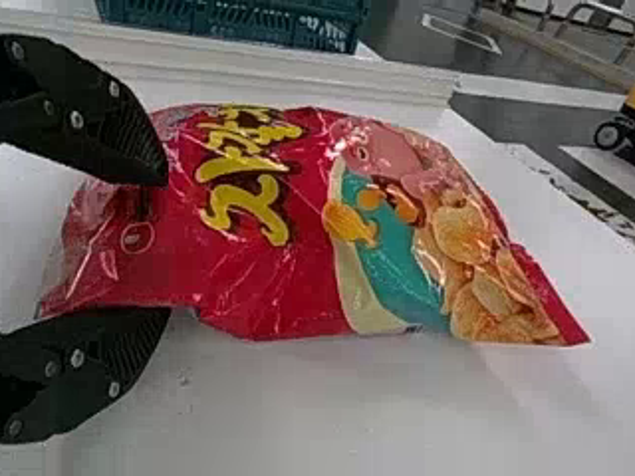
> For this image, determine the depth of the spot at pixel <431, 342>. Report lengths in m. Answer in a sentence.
The spot at pixel <431, 342> has a depth from the camera of 0.229 m.
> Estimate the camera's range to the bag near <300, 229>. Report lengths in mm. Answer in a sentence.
In this image, the depth of the bag near <300, 229> is roughly 180 mm.
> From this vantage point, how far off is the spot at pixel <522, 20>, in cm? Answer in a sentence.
From the lens, the spot at pixel <522, 20> is about 752.2 cm away.
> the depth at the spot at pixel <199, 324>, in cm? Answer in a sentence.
The estimated depth of the spot at pixel <199, 324> from the camera is 20.2 cm.
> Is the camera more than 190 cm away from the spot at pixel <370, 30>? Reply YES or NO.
YES
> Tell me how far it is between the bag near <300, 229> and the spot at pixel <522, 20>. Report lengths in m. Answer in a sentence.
The bag near <300, 229> and the spot at pixel <522, 20> sit about 9.016 m from each other.
